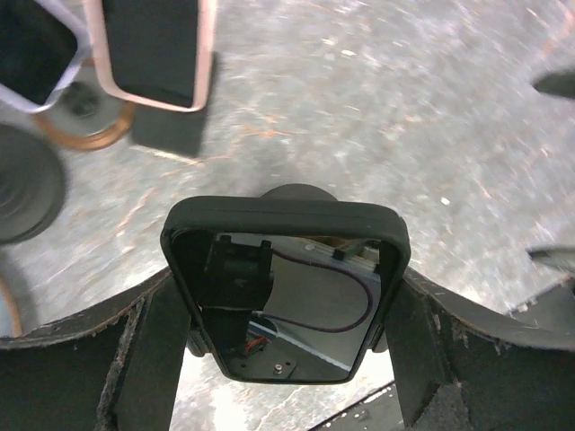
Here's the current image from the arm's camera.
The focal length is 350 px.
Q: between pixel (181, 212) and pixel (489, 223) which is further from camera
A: pixel (489, 223)
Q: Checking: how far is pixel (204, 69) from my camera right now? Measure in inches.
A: around 10.2 inches
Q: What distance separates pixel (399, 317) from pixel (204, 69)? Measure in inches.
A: around 8.9 inches
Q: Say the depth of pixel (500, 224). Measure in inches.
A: around 16.5 inches
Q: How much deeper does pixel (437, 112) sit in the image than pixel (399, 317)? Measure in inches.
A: around 11.9 inches
